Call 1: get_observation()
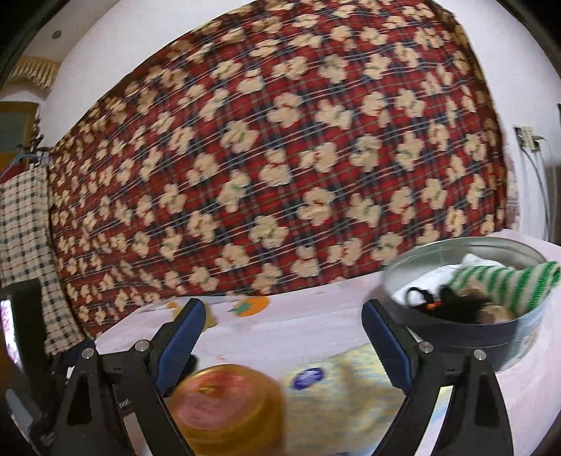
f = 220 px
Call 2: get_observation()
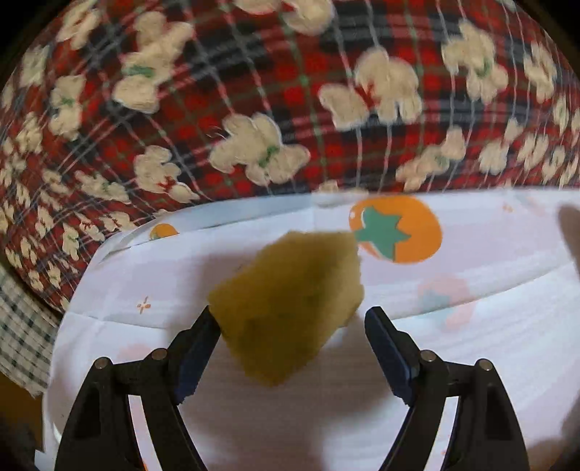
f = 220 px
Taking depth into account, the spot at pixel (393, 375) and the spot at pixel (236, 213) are 0.191 m apart.
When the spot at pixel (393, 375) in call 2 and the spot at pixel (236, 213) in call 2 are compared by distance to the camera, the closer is the spot at pixel (393, 375) in call 2.
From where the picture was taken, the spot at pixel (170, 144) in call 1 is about 0.420 m away.
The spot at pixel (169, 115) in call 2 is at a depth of 0.125 m.
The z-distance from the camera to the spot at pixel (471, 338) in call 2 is 0.102 m.
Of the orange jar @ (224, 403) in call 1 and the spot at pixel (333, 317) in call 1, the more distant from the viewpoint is the spot at pixel (333, 317) in call 1.
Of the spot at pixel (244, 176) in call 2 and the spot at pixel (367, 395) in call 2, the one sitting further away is the spot at pixel (244, 176) in call 2.
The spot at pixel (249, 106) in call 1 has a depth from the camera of 0.377 m.
